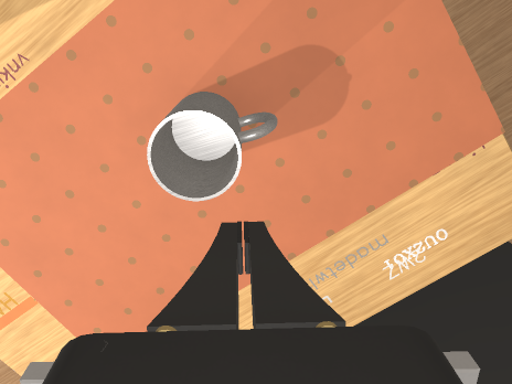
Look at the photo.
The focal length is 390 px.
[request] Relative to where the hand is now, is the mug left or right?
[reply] left
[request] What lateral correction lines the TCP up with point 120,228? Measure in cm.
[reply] left by 14.4 centimeters
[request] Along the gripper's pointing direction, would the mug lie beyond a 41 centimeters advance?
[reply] no
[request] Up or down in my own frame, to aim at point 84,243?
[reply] down
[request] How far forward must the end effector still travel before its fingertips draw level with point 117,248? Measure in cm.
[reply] 27.9 centimeters
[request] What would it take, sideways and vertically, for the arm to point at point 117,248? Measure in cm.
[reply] left by 15.1 centimeters, down by 17.3 centimeters
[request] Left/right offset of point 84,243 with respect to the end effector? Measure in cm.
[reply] left by 19.1 centimeters
